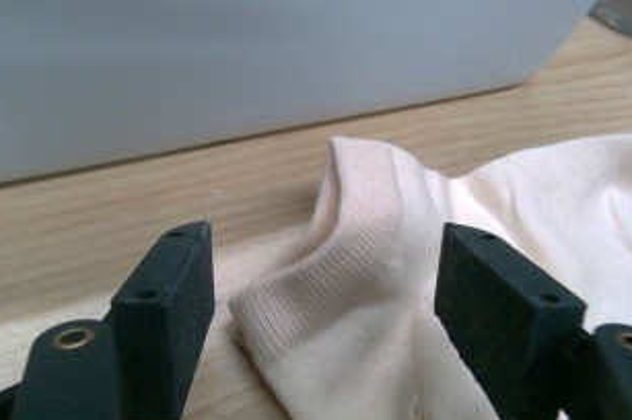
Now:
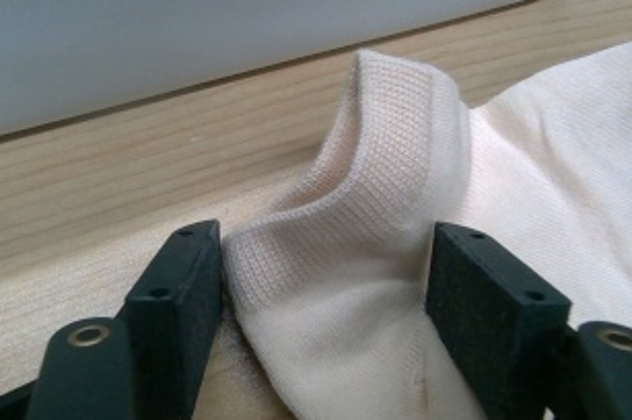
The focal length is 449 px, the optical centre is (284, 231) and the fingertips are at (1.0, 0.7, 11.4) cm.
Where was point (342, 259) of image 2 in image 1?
[344, 301]
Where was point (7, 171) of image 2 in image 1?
[40, 210]
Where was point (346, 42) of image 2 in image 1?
[348, 113]
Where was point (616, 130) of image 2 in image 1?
[572, 208]
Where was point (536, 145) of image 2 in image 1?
[506, 213]
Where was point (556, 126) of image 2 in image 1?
[524, 200]
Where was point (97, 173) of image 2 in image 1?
[126, 218]
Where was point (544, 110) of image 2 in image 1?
[515, 185]
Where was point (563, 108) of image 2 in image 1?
[530, 185]
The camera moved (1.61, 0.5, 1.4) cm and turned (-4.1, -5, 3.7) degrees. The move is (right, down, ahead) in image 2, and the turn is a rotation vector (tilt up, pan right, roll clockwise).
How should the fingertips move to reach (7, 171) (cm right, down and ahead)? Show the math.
Match in image 1: (40, 210)
Lens distortion: small
Without the rotation = (40, 210) rotated by (4.1, 5, -3.7) degrees = (86, 193)
Parallax in x = 86 − 7 = 79 px
Pixels from centre = 86 − 284 = -198 px
Depth = (focal length × move right − pixels from centre × move ahead) / parallax = (449 × 1.61 − (-198) × 1.4) / 79 = (722.89 − (-277.2)) / 79 = 1000.09 / 79 = 12.7 cm
Right of the camera = (x − centre x) × depth / focal length = (7 − 284) × 12.7 / 449 = -7.8 cm
Down from the camera = (y − centre y) × depth / focal length = (171 − 231) × 12.7 / 449 = -1.7 cm
Offset = (right, down, depth) − fingertips = (-7.8, -1.7, 12.7) − (1.0, 0.7, 11.4) = (-8.8, -2.4, 1.3) cm
Between the fingers? no
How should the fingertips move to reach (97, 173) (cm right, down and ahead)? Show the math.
Match in image 1: (126, 218)
Lens distortion: small
Without the rotation = (126, 218) rotated by (4.1, 5, -3.7) degrees = (167, 195)
Parallax in x = 167 − 97 = 70 px
Pixels from centre = 167 − 284 = -117 px
Depth = (focal length × move right − pixels from centre × move ahead) / parallax = (449 × 1.61 − (-117) × 1.4) / 70 = (722.89 − (-163.8)) / 70 = 886.69 / 70 = 12.7 cm
Right of the camera = (x − centre x) × depth / focal length = (97 − 284) × 12.7 / 449 = -5.3 cm
Down from the camera = (y − centre y) × depth / focal length = (173 − 231) × 12.7 / 449 = -1.6 cm
Offset = (right, down, depth) − fingertips = (-5.3, -1.6, 12.7) − (1.0, 0.7, 11.4) = (-6.3, -2.3, 1.3) cm
Between the fingers? no
